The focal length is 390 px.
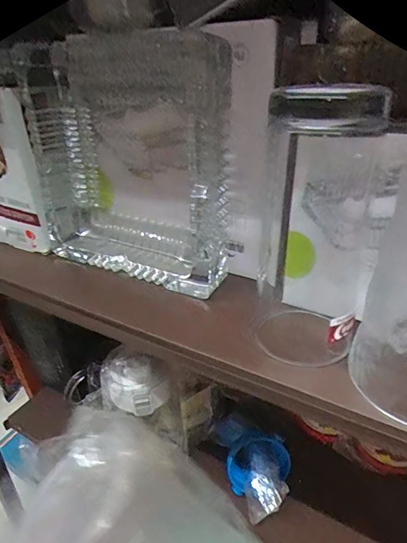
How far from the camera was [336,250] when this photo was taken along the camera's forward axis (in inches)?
10.09

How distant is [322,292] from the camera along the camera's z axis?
0.270 meters

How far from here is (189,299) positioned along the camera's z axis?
31.3 centimetres

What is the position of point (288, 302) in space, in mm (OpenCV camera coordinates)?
(64, 23, 289)

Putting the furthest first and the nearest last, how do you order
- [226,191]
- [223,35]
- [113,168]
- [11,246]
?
[11,246]
[113,168]
[226,191]
[223,35]

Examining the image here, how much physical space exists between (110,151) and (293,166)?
0.616 ft

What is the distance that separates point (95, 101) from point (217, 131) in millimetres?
125

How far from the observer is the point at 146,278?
338 millimetres

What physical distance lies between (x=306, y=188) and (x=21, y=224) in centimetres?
28.3

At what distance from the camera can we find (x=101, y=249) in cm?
36.8

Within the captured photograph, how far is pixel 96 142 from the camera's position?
361 millimetres

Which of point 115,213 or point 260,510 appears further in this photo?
point 260,510

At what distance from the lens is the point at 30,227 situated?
0.386 metres

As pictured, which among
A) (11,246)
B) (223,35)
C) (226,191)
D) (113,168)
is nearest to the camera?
(223,35)

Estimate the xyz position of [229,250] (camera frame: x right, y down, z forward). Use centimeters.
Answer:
(2.2, -1.7, 32.0)

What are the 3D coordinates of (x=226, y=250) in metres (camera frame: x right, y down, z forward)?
(0.019, -0.017, 0.317)

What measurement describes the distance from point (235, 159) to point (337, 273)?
11.1 centimetres

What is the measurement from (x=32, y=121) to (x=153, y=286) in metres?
0.183

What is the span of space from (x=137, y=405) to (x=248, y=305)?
0.153 metres

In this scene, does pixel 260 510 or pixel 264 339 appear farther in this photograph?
pixel 260 510

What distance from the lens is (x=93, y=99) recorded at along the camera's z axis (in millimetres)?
331

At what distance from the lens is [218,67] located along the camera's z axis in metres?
0.247

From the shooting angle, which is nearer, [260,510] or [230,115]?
[230,115]
